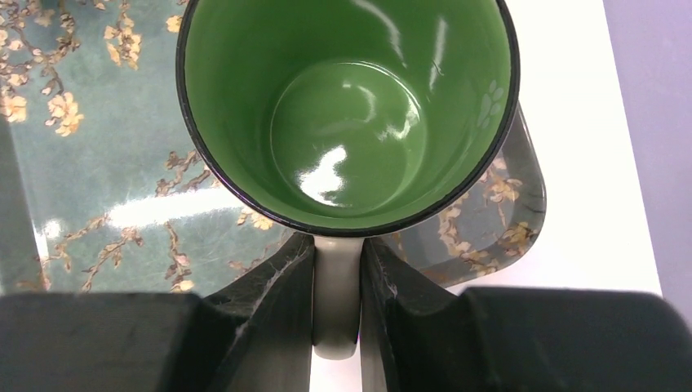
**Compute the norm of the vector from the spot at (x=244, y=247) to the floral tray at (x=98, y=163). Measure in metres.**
0.10 m

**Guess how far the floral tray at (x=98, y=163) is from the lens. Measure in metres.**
0.20 m

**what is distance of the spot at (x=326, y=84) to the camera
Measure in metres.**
0.14 m

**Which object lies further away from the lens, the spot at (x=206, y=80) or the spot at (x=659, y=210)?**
the spot at (x=659, y=210)

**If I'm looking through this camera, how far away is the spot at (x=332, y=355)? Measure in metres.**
0.12 m

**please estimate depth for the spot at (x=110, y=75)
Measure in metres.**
0.21 m

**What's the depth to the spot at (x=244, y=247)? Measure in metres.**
0.21 m

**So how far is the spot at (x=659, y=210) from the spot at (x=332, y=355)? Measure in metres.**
0.25 m

